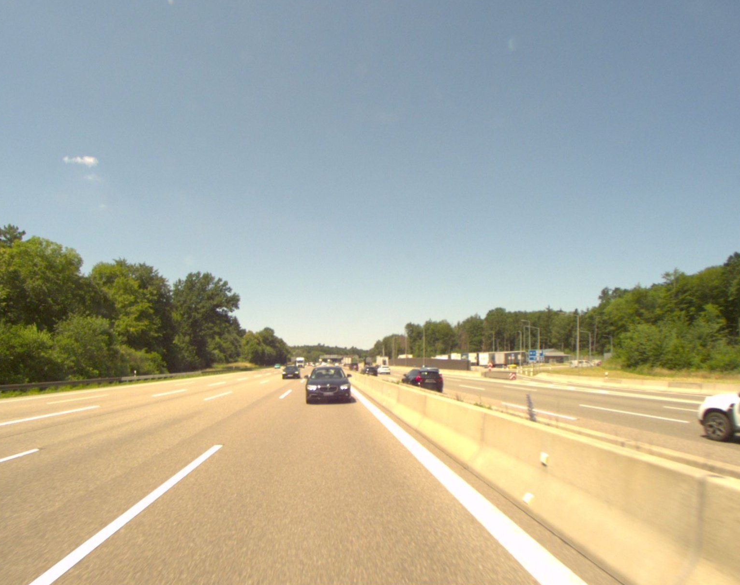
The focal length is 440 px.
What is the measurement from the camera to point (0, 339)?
2981 centimetres

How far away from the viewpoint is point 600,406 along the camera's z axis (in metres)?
20.3

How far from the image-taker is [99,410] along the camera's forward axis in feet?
51.9

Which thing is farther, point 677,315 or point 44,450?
point 677,315

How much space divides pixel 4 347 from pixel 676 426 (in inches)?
1584

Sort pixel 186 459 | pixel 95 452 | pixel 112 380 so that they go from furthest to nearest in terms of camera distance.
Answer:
1. pixel 112 380
2. pixel 95 452
3. pixel 186 459

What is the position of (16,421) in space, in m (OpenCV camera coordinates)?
(-11.93, 4.24, 13.06)

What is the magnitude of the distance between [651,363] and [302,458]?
70655mm

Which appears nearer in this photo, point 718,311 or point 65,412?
point 65,412

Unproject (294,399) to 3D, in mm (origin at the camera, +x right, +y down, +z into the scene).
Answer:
(-3577, 4916, 19381)

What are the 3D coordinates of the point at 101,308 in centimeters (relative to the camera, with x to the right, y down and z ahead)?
(-3907, 225, 6014)

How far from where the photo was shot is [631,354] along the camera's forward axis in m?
72.3

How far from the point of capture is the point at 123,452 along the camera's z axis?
7.85m

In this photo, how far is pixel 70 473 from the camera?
6.20m

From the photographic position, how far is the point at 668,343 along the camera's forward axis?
6792 cm

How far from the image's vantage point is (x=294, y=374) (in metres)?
44.3

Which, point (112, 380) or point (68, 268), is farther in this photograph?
point (68, 268)

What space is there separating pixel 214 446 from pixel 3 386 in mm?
24747

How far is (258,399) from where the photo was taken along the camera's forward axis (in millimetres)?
20029

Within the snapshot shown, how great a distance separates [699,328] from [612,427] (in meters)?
68.1

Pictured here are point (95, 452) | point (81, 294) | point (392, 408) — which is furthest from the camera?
point (81, 294)

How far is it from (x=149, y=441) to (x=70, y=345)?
136ft

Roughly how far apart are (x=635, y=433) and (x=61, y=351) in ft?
151
